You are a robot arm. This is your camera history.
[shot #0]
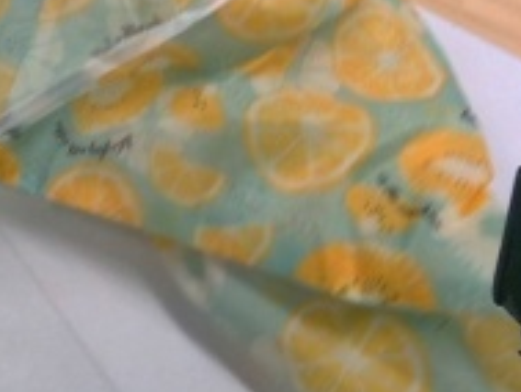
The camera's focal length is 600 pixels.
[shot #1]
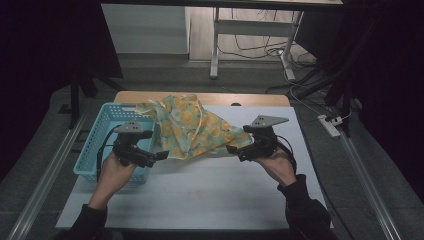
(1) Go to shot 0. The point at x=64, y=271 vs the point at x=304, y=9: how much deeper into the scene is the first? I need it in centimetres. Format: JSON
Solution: {"estimate_cm": 3.9}
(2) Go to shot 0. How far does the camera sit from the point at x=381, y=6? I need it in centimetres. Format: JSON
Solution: {"estimate_cm": 25.5}
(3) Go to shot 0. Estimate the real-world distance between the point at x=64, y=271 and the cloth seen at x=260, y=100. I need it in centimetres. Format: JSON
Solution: {"estimate_cm": 12.1}
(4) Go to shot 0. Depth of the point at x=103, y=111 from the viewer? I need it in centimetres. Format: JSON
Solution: {"estimate_cm": 24.7}
